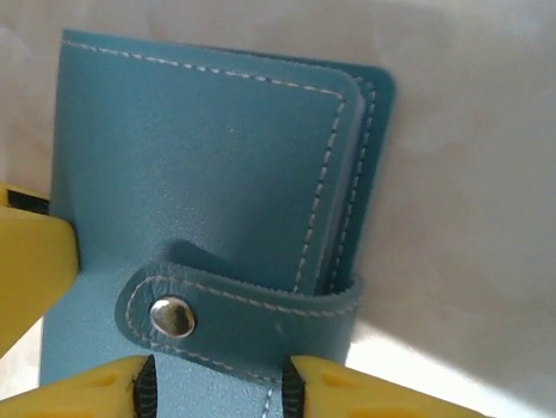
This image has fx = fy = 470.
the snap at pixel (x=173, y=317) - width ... 10 mm.
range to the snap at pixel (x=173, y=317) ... 102 mm.
